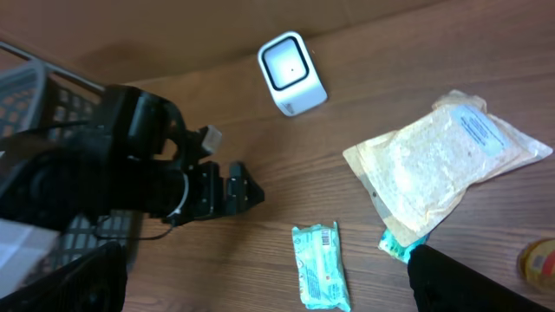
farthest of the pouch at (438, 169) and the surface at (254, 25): The surface at (254, 25)
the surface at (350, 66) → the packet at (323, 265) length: 355 mm
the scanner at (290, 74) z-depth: 493 mm
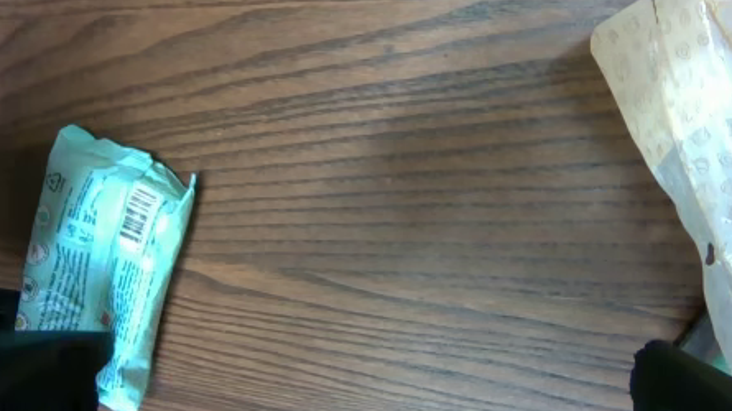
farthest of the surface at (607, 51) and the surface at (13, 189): The surface at (13, 189)
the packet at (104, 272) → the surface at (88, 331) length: 36 mm
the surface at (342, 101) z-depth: 228 mm
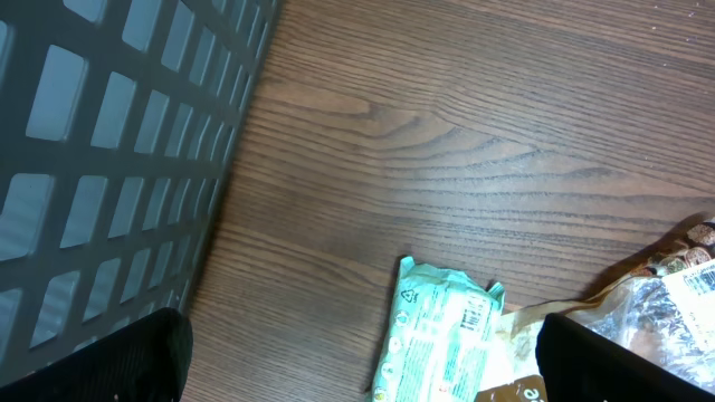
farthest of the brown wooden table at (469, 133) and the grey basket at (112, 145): The brown wooden table
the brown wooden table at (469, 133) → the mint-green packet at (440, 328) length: 146 mm
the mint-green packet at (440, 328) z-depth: 258 mm
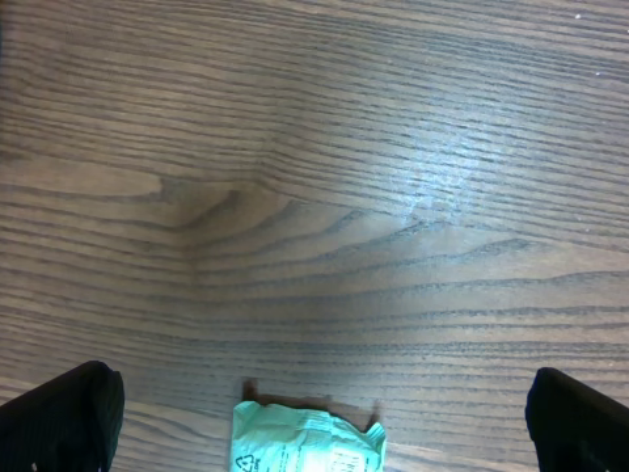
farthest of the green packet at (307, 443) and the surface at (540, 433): The green packet at (307, 443)
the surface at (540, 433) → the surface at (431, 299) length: 127 mm
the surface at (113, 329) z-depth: 226 mm
